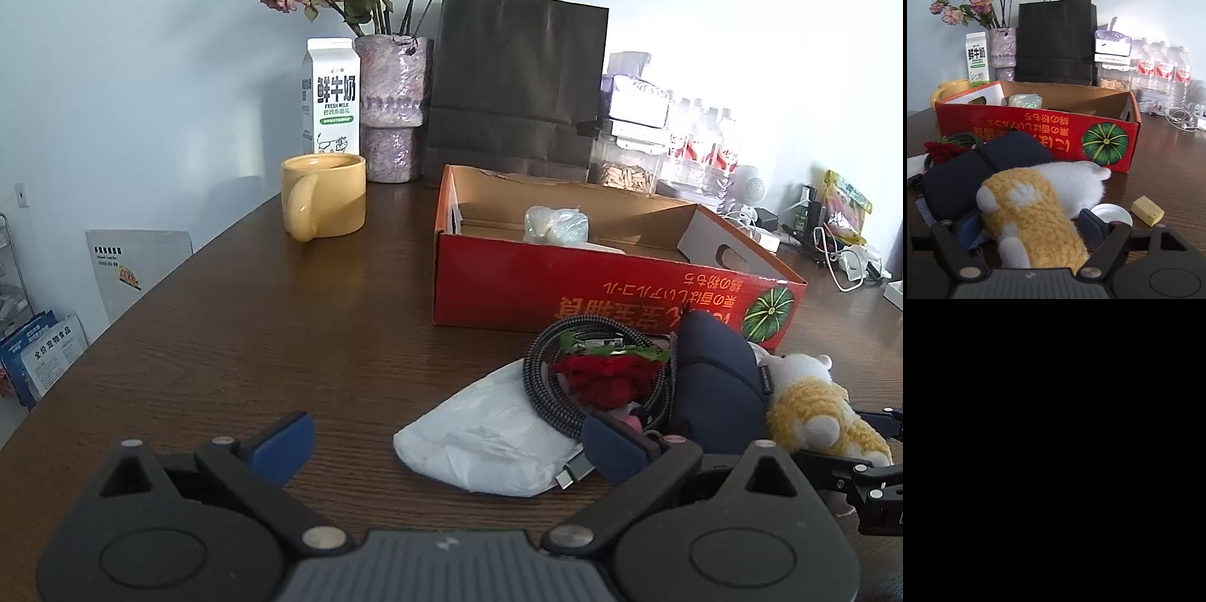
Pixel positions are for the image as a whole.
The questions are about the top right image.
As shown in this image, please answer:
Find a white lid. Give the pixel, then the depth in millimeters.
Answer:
(1113,212), 180 millimeters

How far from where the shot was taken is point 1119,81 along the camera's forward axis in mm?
567

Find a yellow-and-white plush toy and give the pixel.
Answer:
[1031, 213]

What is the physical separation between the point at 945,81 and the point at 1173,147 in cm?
105.6

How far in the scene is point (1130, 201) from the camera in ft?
0.72

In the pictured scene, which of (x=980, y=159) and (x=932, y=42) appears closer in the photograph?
(x=980, y=159)

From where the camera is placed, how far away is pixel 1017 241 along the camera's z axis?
0.10 m

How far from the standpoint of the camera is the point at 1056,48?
1.958ft

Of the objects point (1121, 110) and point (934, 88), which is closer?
point (1121, 110)

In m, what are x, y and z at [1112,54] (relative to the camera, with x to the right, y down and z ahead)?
(0.163, -0.269, 0.524)

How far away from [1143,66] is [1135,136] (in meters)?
0.46

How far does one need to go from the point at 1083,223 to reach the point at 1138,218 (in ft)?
0.34

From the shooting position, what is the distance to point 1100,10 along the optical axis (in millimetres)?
582

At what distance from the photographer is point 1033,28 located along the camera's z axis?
59.0 centimetres

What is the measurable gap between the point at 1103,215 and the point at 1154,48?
61.4cm

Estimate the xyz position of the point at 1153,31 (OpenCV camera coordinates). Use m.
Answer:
(0.337, -0.397, 0.552)

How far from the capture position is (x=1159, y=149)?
34.2 cm

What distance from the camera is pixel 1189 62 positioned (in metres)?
0.52

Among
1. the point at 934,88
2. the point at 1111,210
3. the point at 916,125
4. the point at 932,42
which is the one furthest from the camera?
the point at 934,88
